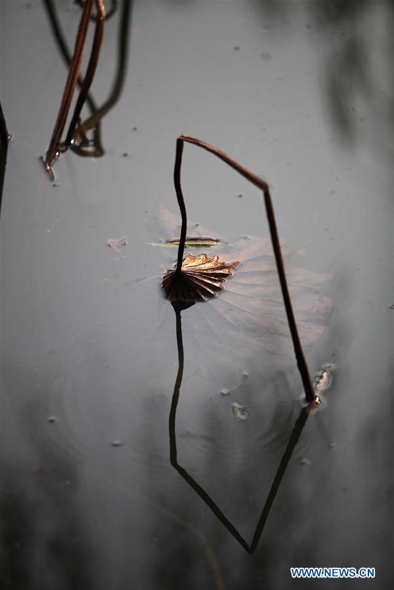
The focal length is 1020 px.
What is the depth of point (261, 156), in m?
1.84
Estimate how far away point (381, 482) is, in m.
1.42
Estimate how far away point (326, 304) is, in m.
1.60
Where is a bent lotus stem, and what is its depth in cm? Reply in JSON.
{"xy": [272, 235], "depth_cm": 129.6}
